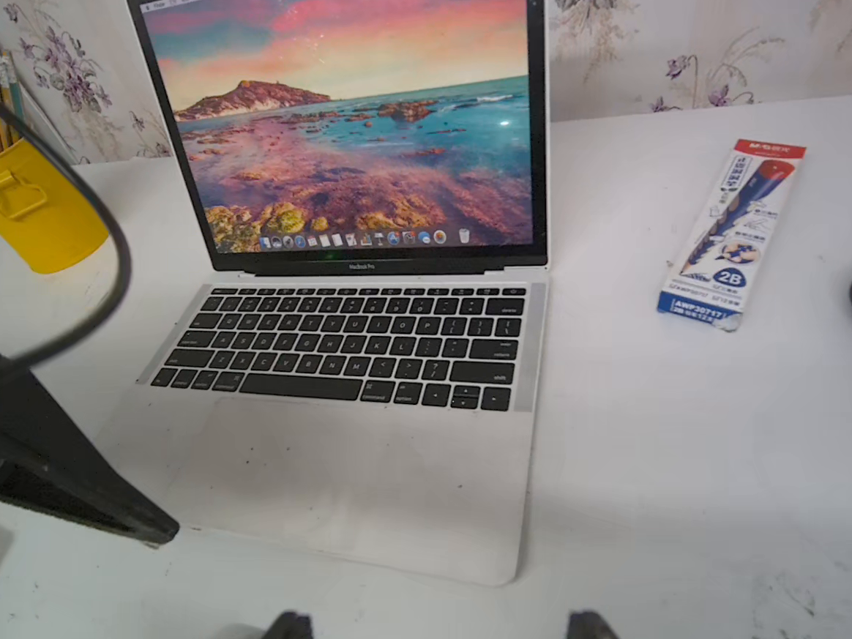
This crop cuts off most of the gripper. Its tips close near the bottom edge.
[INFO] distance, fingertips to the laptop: 23 cm
